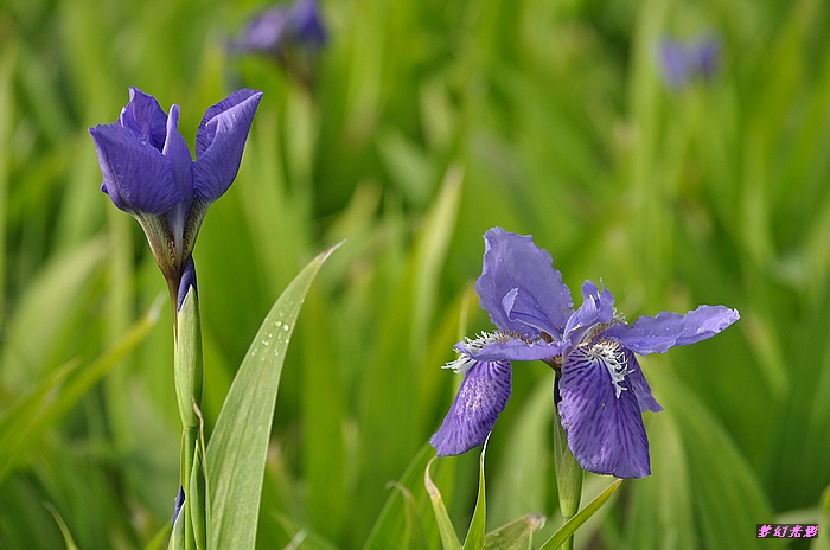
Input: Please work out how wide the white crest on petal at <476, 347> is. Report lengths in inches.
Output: Maybe 0.3 inches.
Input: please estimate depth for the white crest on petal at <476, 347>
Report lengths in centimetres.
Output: It's 42.8 centimetres away.
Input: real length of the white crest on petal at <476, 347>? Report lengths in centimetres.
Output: My estimate is 2.3 centimetres.
